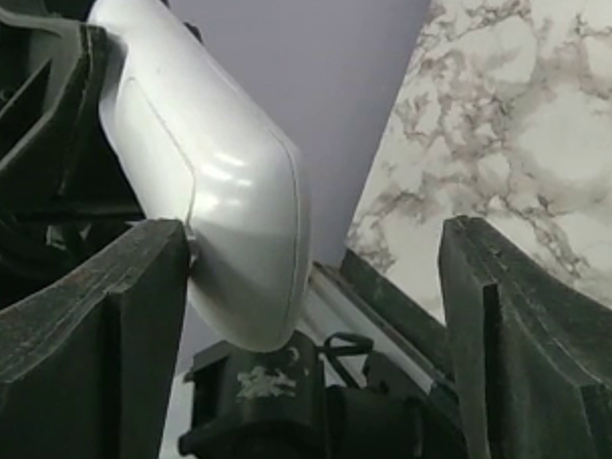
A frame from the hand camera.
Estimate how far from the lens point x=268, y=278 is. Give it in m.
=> 0.149 m
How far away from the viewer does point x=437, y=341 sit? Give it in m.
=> 0.548 m
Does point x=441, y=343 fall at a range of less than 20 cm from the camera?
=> No
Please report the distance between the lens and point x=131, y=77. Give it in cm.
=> 19.2 cm
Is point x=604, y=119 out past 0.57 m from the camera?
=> No
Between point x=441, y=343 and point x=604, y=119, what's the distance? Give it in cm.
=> 19.1 cm
